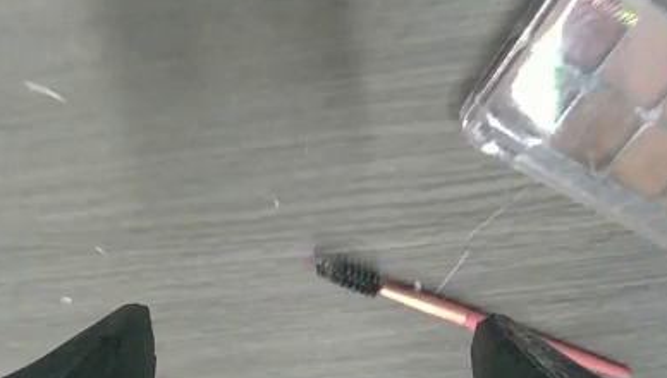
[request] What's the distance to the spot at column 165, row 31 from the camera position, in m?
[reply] 0.192 m
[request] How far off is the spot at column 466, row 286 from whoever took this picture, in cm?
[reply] 23.4 cm
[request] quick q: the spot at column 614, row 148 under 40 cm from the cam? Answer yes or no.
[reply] yes
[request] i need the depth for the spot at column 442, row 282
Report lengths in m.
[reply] 0.233 m
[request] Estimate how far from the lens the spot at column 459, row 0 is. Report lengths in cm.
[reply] 19.0 cm
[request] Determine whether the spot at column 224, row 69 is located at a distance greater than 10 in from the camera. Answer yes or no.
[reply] no
